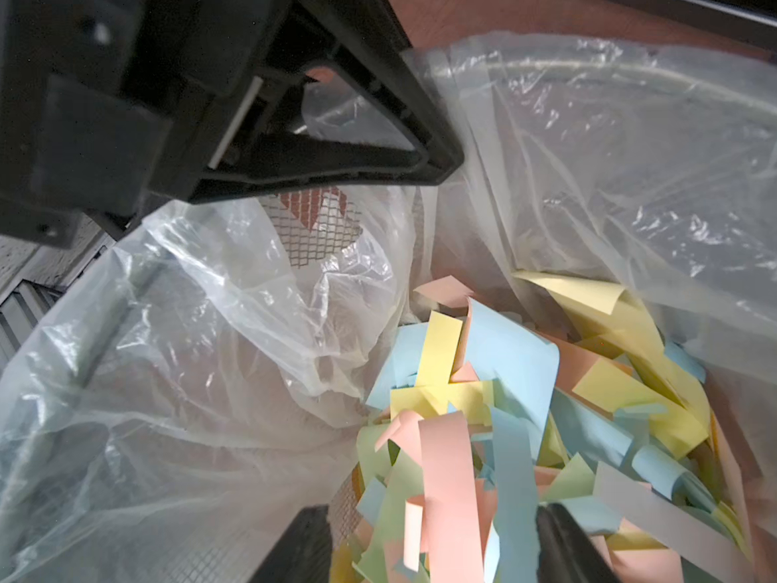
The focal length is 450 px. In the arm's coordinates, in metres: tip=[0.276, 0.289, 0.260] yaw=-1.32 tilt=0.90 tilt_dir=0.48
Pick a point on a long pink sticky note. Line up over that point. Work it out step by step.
Long pink sticky note: pixel (448, 521)
Where the gripper would land: (492, 513)
Offset right in the picture ≈ -0.016 m
Offset up in the picture ≈ -0.003 m
Picture right, in the arm's axes = (cos(yaw), sin(yaw)) = (cos(-1.32), sin(-1.32)) = (0.248, -0.969)
Picture up, in the arm's axes = (-sin(yaw), cos(yaw)) = (0.969, 0.248)
Move = offset right * picture right + offset up * picture up = -0.016 * (0.248, -0.969) + (-0.003) * (0.969, 0.248) = (-0.007, 0.015) m
Target = tip + move = (0.276, 0.289) + (-0.007, 0.015) = (0.269, 0.304) m
Length of the move = sqrt((-0.007)^2 + 0.015^2) = 0.017 m
Lined up already (within 0.02 m)? 0.017 < 0.02, so yes
